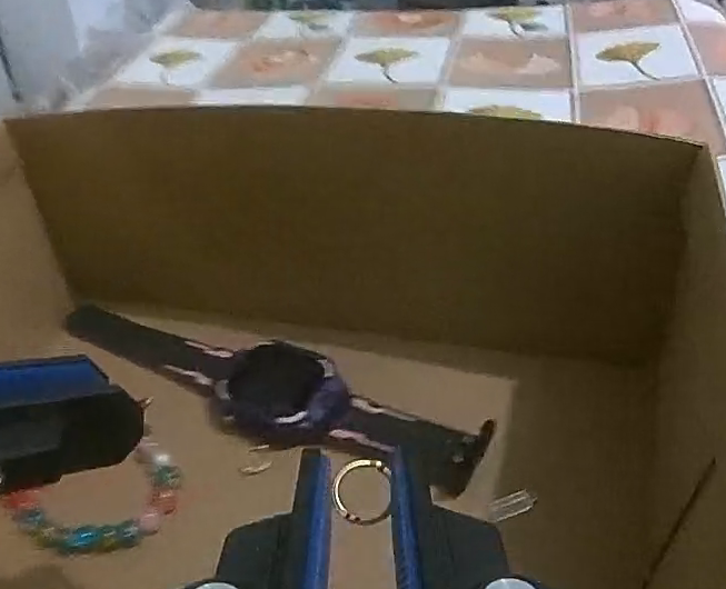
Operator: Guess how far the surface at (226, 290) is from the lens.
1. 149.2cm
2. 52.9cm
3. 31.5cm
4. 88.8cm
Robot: 3
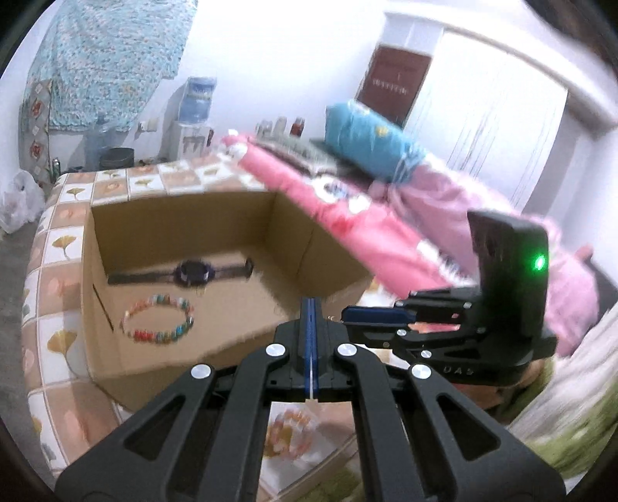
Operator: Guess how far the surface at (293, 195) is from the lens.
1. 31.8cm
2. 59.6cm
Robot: 2
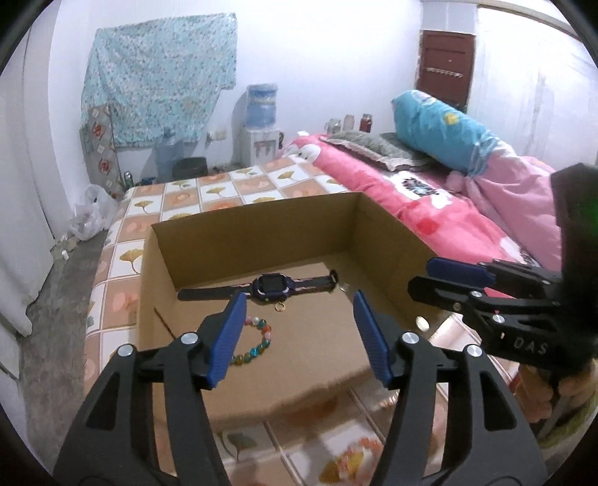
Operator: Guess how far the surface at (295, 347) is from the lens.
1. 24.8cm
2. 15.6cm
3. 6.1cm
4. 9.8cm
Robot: 1
